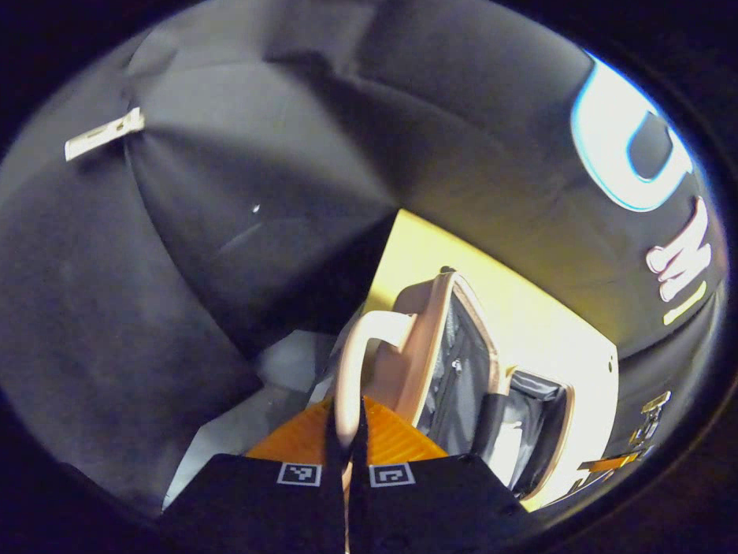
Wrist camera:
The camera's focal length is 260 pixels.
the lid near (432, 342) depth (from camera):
17.6 cm
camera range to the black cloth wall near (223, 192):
30.0 cm
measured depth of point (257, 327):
65.9 cm
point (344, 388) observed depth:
11.5 cm
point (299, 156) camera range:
32.7 cm
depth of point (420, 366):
16.6 cm
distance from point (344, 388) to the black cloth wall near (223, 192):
33.3 cm
